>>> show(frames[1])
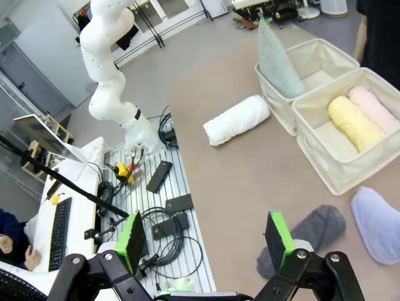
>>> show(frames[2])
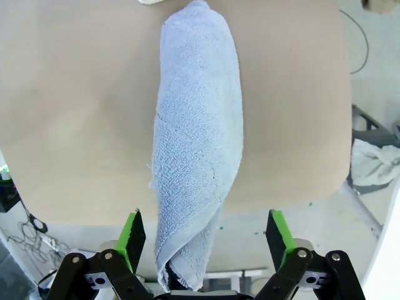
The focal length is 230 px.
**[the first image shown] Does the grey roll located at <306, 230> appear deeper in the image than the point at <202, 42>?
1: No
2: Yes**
1

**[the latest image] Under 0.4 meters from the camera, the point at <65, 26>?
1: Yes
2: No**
1

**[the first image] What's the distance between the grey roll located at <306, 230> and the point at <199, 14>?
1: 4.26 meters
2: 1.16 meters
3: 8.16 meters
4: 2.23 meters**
1

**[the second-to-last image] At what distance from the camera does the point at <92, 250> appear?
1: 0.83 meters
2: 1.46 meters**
1

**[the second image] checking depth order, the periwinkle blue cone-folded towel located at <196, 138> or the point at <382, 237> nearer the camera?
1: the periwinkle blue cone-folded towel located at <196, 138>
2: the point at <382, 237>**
1

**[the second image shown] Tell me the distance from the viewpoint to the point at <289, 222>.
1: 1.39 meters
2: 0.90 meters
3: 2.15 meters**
1

